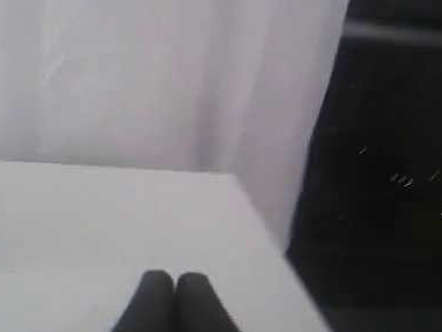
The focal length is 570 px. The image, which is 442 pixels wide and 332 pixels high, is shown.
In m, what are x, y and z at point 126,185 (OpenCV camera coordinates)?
(-0.113, 0.024, 0.674)

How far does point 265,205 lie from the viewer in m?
0.837

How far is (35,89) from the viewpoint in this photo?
2.211ft

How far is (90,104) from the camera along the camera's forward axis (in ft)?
2.304

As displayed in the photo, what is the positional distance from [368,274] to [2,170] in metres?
1.386

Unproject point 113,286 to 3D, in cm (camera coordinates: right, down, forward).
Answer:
(-9.0, 10.1, 47.2)

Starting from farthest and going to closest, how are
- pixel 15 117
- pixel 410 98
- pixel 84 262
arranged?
pixel 410 98
pixel 15 117
pixel 84 262

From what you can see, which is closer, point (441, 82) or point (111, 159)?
point (111, 159)

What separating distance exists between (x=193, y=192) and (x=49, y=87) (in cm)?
21.7

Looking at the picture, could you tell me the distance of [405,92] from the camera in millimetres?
1712

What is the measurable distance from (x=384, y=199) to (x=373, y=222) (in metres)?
0.082

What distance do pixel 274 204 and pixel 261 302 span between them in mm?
363

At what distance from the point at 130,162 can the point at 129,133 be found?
42 millimetres

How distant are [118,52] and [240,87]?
167 mm

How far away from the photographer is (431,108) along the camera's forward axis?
1.758 m

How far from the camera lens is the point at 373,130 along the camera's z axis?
5.714 feet

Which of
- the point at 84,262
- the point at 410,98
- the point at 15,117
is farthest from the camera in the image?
the point at 410,98

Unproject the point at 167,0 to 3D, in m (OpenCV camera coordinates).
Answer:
(-0.064, -0.198, 0.678)

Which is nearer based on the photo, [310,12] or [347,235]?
[310,12]

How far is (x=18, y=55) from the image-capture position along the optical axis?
652 millimetres

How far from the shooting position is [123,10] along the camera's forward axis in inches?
26.25

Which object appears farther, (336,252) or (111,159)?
(336,252)

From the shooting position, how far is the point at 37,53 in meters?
0.658
